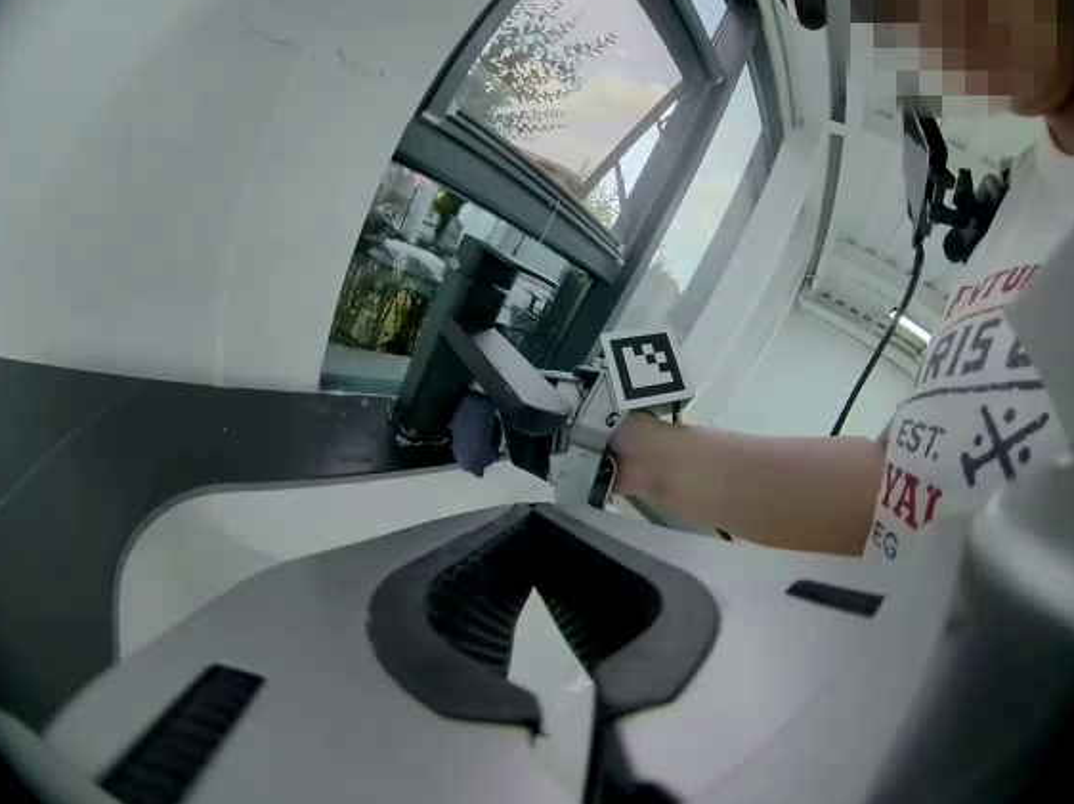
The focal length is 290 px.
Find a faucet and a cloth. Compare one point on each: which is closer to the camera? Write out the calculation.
Faucet: pixel (463, 346), depth ≈ 18.9 cm
Cloth: pixel (474, 430), depth ≈ 24.2 cm
Compare the depths: 18.9 < 24.2
Closer: faucet
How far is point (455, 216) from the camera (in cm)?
60.3
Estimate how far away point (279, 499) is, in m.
0.143
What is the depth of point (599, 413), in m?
0.203
